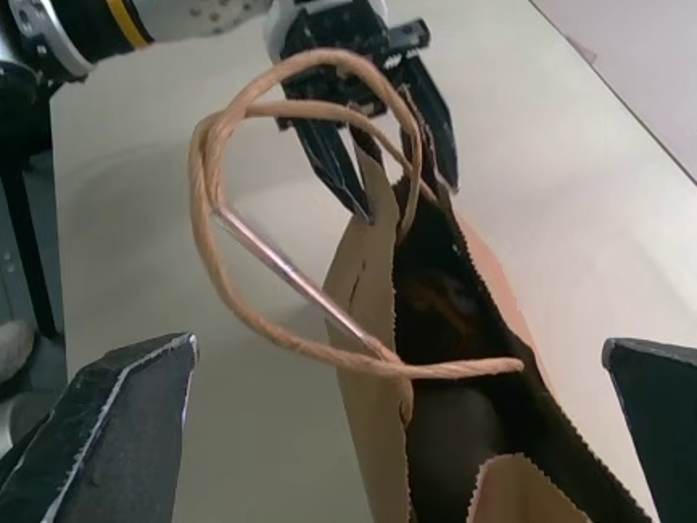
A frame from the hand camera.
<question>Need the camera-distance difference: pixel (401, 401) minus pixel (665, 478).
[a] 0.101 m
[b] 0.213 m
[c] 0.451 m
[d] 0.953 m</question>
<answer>[a] 0.101 m</answer>
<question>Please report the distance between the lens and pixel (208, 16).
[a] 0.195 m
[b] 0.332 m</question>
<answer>[b] 0.332 m</answer>
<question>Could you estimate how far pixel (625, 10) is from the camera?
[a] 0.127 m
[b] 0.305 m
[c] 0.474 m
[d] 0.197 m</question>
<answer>[c] 0.474 m</answer>
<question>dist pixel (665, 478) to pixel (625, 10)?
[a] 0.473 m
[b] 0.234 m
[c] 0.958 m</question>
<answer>[a] 0.473 m</answer>
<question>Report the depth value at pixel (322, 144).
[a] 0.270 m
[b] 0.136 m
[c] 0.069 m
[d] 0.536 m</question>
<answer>[a] 0.270 m</answer>
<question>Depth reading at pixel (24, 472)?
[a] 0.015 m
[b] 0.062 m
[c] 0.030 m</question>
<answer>[b] 0.062 m</answer>
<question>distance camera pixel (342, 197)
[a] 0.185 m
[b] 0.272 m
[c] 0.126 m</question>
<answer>[b] 0.272 m</answer>
